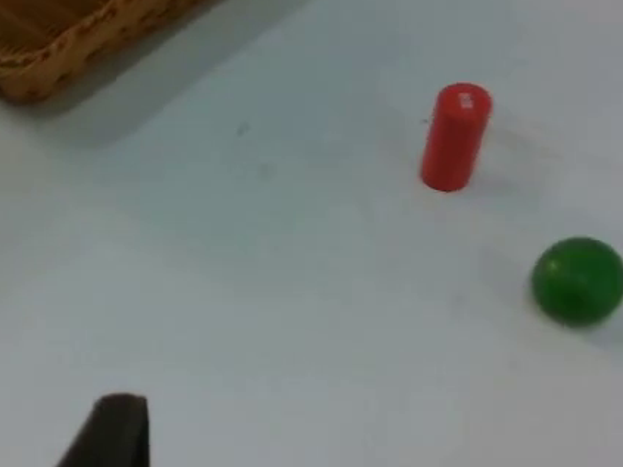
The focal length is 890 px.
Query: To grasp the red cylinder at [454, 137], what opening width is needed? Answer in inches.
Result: 1.1 inches.
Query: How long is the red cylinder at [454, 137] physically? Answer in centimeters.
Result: 6.4 centimeters.
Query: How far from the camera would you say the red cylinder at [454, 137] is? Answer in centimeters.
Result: 48.5 centimeters.
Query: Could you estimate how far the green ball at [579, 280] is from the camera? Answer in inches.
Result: 17.1 inches.
